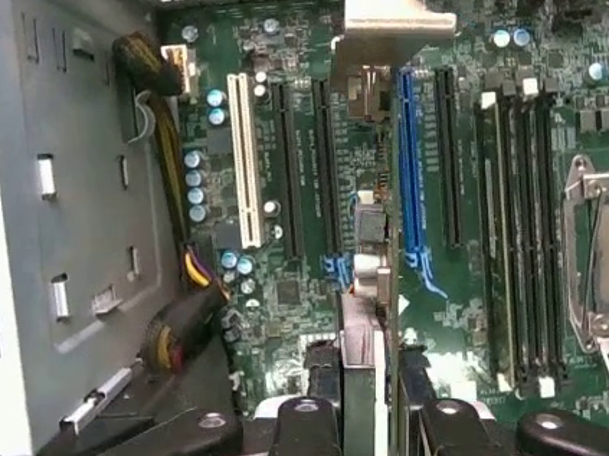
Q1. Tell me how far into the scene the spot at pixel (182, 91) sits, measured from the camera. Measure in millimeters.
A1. Maybe 243 mm.

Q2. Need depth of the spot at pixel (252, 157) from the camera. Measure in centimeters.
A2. Maybe 27.8 cm.

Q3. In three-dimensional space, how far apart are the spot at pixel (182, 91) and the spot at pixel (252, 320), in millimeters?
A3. Close to 123 mm.

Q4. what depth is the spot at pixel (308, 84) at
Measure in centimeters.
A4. Around 28.4 cm.

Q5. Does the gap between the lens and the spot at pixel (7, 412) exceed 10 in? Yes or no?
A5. No

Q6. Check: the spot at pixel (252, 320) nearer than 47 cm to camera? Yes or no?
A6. Yes

